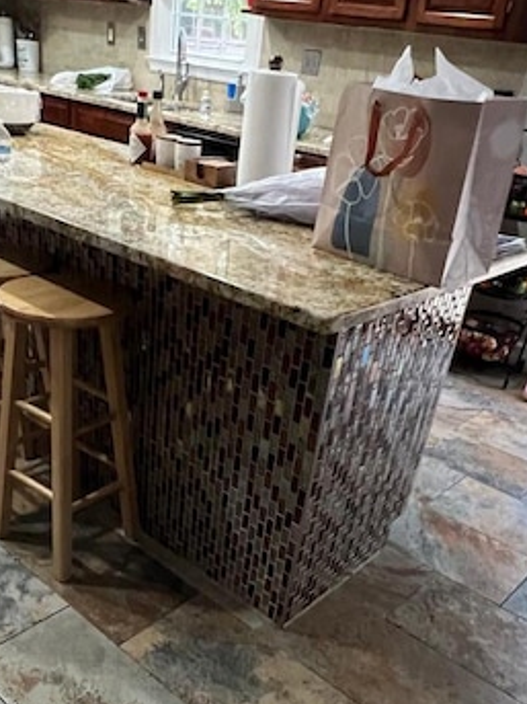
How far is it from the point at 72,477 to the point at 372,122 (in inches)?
43.5

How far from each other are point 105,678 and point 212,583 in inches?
18.1

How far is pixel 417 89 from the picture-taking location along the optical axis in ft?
5.12

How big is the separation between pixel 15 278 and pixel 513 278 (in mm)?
2426

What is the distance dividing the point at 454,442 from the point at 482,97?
5.97ft

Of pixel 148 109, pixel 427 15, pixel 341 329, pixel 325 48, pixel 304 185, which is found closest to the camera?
pixel 341 329

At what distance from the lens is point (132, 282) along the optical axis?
2032 mm

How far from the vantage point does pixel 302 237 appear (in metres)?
1.84

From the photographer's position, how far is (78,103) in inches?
193

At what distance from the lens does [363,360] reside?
173 cm

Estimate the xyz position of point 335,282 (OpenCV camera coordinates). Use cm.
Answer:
(13, -12, 153)

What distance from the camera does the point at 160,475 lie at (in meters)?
2.08

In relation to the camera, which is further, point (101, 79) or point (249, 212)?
point (101, 79)

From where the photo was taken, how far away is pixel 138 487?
2.17 meters

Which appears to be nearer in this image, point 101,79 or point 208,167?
point 208,167

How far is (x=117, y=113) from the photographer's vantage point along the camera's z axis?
4.71 metres

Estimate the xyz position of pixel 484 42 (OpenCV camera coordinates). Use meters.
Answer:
(0.99, -1.36, 3.83)

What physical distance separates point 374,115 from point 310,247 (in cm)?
30

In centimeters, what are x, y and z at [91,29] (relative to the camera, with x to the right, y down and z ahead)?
(-124, -216, 556)

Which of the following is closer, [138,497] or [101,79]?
[138,497]

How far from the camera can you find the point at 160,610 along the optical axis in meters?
1.87

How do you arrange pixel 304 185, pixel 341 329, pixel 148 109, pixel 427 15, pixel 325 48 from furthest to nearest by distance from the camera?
1. pixel 325 48
2. pixel 427 15
3. pixel 148 109
4. pixel 304 185
5. pixel 341 329

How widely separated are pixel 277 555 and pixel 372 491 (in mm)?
373
